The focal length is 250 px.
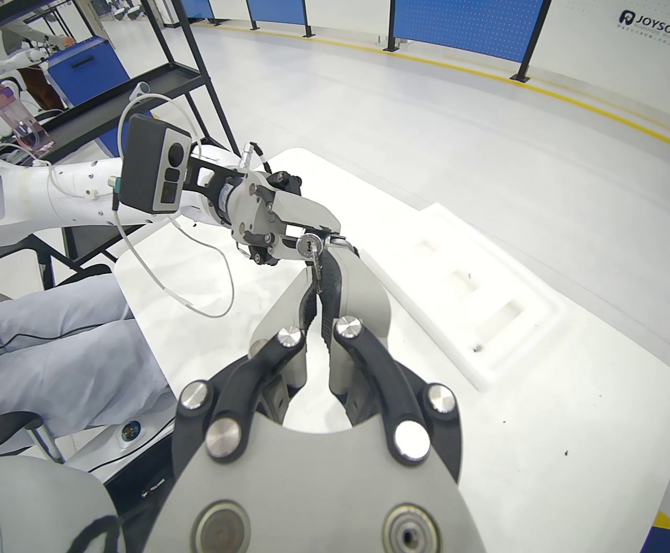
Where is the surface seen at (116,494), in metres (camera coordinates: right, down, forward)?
(-0.491, 0.536, 0.548)

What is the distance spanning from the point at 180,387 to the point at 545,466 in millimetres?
553

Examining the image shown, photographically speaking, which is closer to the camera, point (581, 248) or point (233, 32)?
point (581, 248)

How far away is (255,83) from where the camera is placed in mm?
2716

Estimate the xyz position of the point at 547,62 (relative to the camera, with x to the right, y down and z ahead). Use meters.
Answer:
(2.102, -1.930, 2.040)

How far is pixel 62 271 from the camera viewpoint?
59.92 inches

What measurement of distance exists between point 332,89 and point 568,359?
2.816 metres

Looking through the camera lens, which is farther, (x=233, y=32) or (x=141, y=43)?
(x=233, y=32)

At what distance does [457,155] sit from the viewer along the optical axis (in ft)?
5.324

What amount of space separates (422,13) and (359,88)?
124.7 centimetres

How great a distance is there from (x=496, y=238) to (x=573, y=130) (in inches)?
53.83

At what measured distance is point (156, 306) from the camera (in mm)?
506

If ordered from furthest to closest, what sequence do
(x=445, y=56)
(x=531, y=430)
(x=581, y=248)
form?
(x=445, y=56), (x=581, y=248), (x=531, y=430)

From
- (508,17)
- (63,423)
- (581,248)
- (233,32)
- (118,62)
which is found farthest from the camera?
(233,32)

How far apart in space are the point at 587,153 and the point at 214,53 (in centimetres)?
487.2

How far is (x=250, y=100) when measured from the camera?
8.107ft

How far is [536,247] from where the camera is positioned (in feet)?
3.830

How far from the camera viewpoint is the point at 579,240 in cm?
115.5

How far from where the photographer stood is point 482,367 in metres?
0.374

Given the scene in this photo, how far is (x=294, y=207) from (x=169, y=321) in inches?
16.27

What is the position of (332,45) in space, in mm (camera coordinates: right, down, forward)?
(130, -2997, 3195)

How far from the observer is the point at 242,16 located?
416.4 cm

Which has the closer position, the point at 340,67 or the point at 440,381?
the point at 440,381
